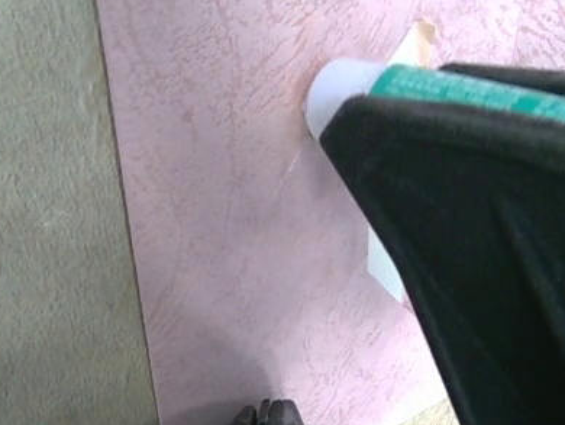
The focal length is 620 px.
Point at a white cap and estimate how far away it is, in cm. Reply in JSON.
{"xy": [348, 76], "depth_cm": 11.7}
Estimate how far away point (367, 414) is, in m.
0.185
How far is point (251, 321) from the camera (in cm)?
14.0
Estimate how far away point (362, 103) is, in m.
0.105
